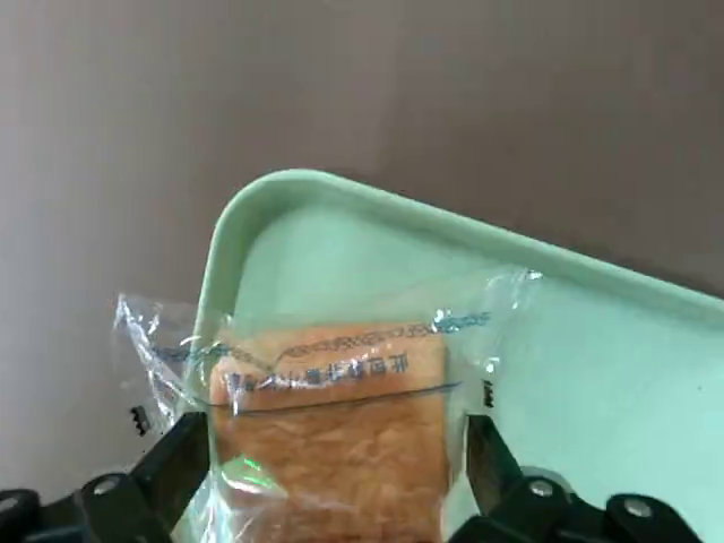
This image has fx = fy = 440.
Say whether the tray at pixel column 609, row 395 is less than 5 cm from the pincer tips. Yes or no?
no
